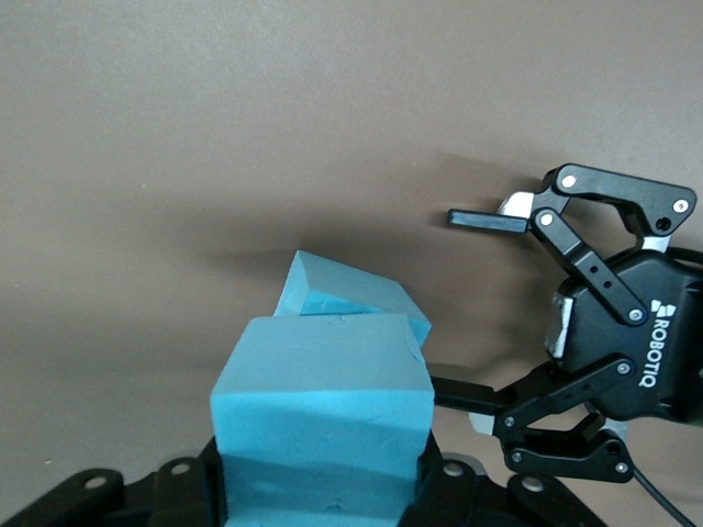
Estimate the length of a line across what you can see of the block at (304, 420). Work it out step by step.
Physical size ≈ 6.1 cm
Endpoints: (212, 420), (431, 420)
Size in the image = 431 - 212 = 219 px
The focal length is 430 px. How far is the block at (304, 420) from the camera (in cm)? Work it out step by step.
Distance = focal length × physical size / size in the image = 430 × 6.1 / 219 = 12.0 cm
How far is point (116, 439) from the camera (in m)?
0.25
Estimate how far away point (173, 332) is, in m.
0.24
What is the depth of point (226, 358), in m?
0.25
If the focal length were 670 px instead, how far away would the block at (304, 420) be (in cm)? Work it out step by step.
Distance = focal length × physical size / size in the image = 670 × 6.1 / 219 = 18.7 cm
